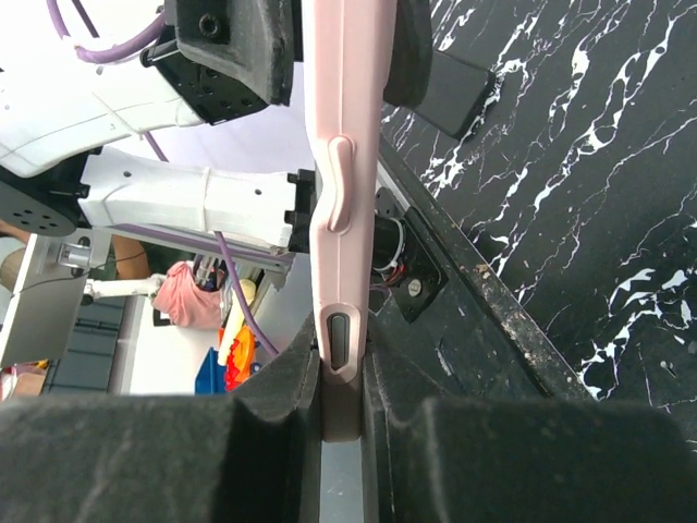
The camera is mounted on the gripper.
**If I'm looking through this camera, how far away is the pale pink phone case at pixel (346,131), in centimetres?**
I'd estimate 7.5 cm.

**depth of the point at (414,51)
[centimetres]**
8.9 cm or so.

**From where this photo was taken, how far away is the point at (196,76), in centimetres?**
About 25.4 cm.

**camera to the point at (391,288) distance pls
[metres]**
The depth is 0.509 m.

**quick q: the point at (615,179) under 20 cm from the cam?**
no

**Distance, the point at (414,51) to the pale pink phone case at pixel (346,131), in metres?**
Estimated: 0.029 m.

